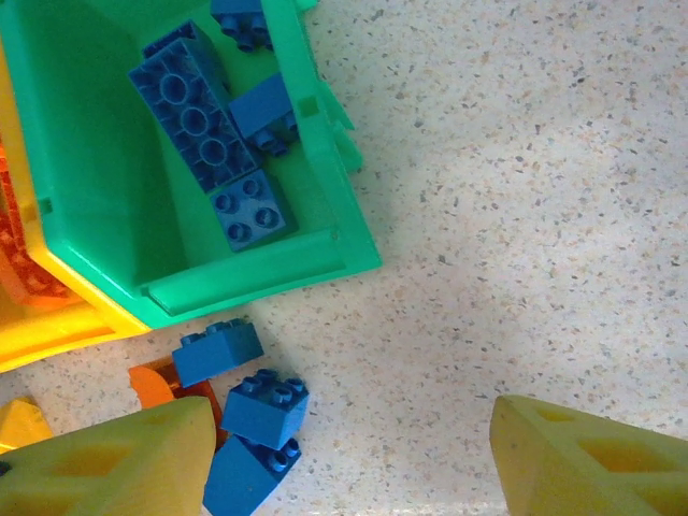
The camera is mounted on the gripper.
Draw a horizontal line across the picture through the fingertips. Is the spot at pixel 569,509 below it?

Yes.

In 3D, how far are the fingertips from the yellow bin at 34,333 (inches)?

7.8 inches in a straight line.

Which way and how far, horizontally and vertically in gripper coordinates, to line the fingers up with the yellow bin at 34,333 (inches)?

In the end effector's frame, pointing the fingers straight at the yellow bin at 34,333 calls for a shift of 6.3 inches left and 2.1 inches down.

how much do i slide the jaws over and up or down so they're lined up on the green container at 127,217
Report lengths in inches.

The offset is 4.1 inches left and 0.2 inches up.

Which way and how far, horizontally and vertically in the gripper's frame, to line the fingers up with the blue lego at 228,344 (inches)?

To line the gripper up with the blue lego at 228,344 in its own frame, it should move 2.3 inches left and 2.0 inches down.

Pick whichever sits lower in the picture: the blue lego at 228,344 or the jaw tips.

In the picture, the jaw tips appear lower than the blue lego at 228,344.

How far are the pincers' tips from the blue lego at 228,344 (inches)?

About 4.8 inches.

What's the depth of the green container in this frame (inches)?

Roughly 7.7 inches.

